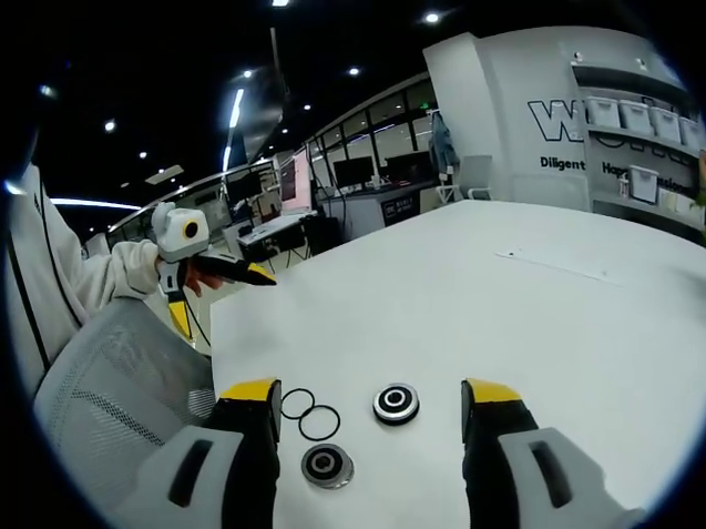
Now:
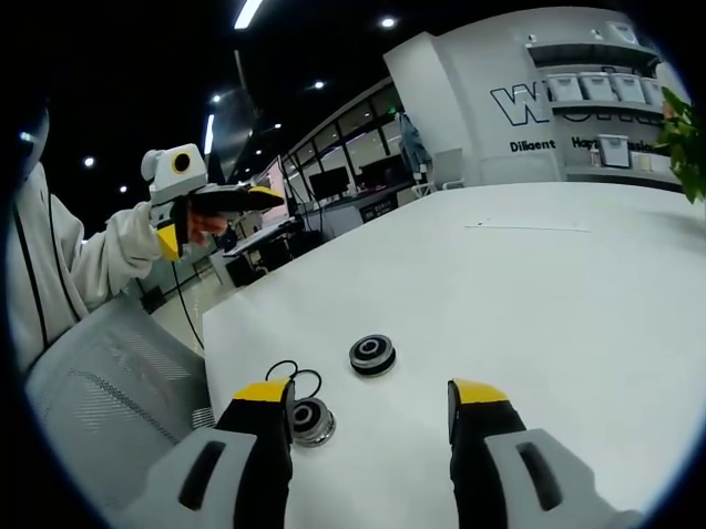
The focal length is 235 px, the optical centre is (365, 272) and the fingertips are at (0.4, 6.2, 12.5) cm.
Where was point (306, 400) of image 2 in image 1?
[326, 446]
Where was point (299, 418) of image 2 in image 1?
[320, 466]
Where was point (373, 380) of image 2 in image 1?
[395, 432]
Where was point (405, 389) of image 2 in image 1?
[425, 439]
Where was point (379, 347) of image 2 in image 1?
[405, 400]
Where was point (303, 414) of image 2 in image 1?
[324, 461]
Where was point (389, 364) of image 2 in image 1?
[413, 416]
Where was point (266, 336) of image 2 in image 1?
[277, 344]
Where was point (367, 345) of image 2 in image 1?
[392, 396]
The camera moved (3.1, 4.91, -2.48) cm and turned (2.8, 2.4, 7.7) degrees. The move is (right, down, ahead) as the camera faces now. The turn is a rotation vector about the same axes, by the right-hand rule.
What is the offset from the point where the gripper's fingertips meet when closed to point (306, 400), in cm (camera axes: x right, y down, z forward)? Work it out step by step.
In image 1: (326, 446)
Lens distortion: too large to triangulate
Depth: about 16.8 cm
Right of the camera: about -4.9 cm
Down from the camera: about 10.6 cm
From the fingertips = (right, down, depth) - fingertips = (-4.9, 10.6, 16.8) - (0.4, 6.2, 12.5) = (-5.3, 4.4, 4.3) cm
Between the fingers? no
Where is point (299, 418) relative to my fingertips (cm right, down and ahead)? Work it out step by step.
In image 1: (320, 466)
Lens distortion: too large to triangulate
Depth: about 15.0 cm
Right of the camera: about -5.1 cm
Down from the camera: about 11.3 cm
From the fingertips = (right, down, depth) - fingertips = (-5.1, 11.3, 15.0) - (0.4, 6.2, 12.5) = (-5.5, 5.1, 2.5) cm
Between the fingers? no
